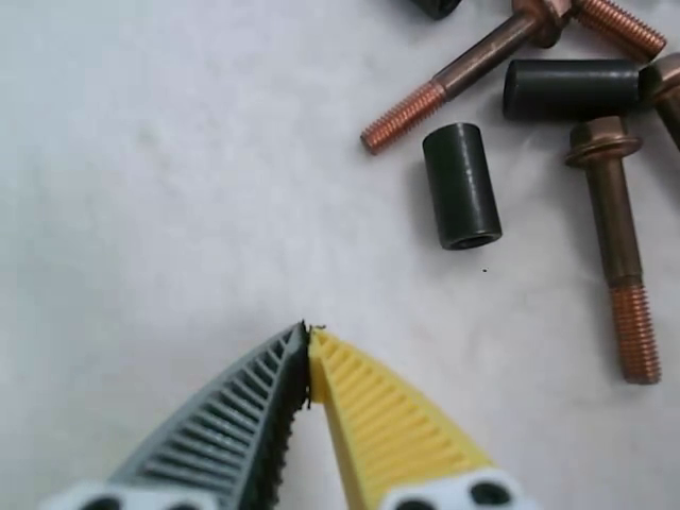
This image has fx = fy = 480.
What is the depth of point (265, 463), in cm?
8.7
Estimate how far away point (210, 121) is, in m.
0.178
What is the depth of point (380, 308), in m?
0.150
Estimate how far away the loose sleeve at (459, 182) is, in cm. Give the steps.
Actual span ≈ 3.7 cm
Edges: (447, 126), (473, 246)
Span in the image = √((473 − 447)² + (246 − 126)²) = 123 px
Distance = focal length × actual span / span in the image = 480 × 3.7 / 123 = 14.4 cm
